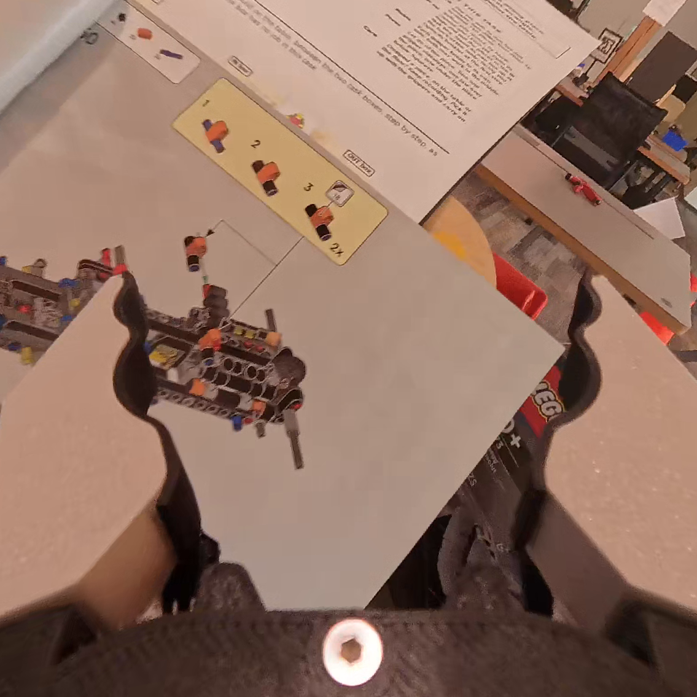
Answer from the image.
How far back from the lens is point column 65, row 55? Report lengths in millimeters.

around 214 millimeters

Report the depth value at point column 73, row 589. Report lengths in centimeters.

around 6.1 centimeters

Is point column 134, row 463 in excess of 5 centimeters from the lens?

yes

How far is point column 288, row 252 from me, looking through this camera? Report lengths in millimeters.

around 206 millimeters

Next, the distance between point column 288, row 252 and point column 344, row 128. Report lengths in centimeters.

around 6.5 centimeters

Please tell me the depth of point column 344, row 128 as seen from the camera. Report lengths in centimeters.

around 21.8 centimeters

